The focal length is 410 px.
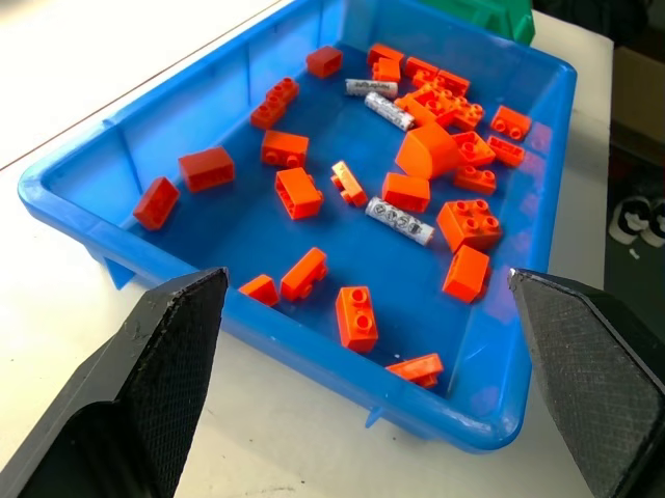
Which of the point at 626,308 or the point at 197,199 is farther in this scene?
the point at 197,199

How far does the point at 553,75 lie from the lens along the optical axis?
13.74 inches

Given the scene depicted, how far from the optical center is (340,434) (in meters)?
0.187

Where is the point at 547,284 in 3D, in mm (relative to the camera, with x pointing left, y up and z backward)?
(-44, -7, -84)

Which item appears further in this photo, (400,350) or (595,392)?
(400,350)

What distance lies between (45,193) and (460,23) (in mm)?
343

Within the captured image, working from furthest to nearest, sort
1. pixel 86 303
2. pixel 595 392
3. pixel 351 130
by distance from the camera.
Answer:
pixel 351 130 → pixel 86 303 → pixel 595 392

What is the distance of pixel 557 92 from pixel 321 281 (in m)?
0.250

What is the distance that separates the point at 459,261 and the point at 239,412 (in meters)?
0.144

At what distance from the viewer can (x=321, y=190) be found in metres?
0.270

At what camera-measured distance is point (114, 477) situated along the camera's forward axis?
0.057m

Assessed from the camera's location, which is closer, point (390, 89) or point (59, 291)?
point (59, 291)

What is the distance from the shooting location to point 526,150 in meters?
0.321

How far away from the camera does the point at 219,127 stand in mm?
272

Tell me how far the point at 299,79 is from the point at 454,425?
0.294 meters

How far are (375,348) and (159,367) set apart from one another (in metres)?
0.159

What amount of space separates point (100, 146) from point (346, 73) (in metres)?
0.237

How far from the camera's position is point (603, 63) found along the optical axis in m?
0.502

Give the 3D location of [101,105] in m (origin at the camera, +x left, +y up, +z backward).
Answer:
(0.153, 0.096, -0.267)

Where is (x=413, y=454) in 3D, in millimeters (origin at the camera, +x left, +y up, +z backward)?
(-37, -94, -187)

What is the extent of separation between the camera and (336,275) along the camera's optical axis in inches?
9.18

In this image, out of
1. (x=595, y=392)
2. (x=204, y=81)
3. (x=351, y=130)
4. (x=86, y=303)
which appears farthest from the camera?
(x=351, y=130)

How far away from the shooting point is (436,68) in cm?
37.2
